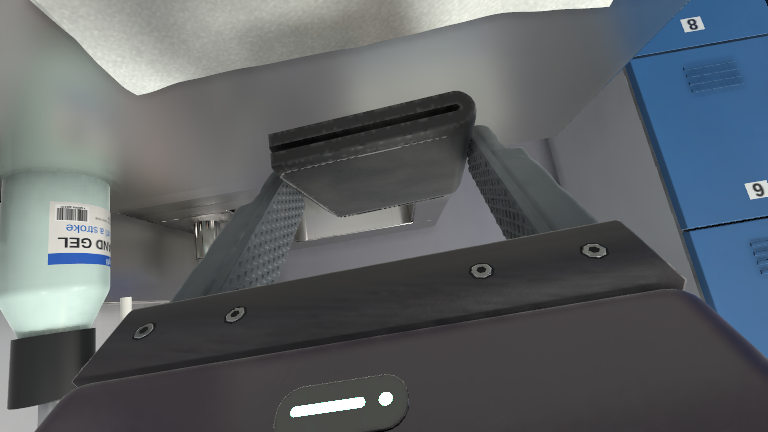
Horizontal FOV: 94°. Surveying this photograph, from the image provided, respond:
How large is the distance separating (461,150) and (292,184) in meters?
0.080

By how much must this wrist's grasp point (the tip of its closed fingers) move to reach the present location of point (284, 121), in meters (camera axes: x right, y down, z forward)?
(-0.076, -0.050, 0.095)

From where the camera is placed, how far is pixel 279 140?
0.149 meters

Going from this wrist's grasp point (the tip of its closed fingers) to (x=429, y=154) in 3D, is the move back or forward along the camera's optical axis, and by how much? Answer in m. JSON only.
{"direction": "back", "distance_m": 0.023}

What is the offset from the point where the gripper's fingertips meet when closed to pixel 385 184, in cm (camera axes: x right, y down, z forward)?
(0.2, 0.7, 1.0)

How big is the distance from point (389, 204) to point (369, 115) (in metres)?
0.100

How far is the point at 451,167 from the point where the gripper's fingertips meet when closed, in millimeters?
37

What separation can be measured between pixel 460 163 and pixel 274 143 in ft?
0.300

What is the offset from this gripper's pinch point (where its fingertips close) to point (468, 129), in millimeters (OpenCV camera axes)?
(36, -11, -39)

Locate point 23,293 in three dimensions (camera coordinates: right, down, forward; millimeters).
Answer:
(-272, 58, 270)

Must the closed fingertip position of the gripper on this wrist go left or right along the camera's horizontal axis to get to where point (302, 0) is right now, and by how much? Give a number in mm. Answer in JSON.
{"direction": "left", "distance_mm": 35}

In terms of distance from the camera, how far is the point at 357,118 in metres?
0.146

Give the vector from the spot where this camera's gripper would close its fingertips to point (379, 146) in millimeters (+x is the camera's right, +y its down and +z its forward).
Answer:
(0, -4, -39)

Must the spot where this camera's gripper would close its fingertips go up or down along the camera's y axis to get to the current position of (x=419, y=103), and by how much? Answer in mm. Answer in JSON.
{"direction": "up", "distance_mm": 21}

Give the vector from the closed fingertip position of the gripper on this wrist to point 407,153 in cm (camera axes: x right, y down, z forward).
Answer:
(1.2, -0.3, -2.8)

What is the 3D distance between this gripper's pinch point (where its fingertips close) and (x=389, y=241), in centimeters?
88.7

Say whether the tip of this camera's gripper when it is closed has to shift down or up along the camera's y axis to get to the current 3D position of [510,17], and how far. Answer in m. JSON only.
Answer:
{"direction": "up", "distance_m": 0.090}

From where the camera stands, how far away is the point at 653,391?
4.3 cm

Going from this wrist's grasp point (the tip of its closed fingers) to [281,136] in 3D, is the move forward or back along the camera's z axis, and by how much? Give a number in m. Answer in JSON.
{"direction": "back", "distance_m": 0.035}

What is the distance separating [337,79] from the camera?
9.33 inches
